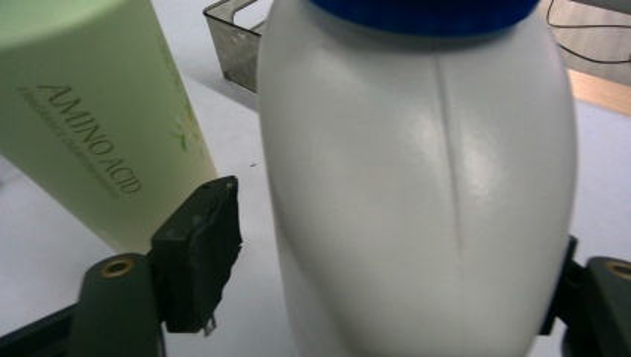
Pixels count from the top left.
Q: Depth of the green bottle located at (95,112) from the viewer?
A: Close to 112 mm.
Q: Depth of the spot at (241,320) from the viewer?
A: Close to 214 mm.
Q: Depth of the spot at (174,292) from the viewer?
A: Close to 69 mm.
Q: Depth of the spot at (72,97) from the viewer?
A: Close to 104 mm.
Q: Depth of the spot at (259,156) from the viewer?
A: Close to 300 mm.
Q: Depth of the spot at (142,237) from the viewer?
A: Close to 168 mm.
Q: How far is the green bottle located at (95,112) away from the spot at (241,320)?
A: Around 158 mm, point to point.
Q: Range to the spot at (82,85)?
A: The camera is 104 mm from the spot at (82,85).
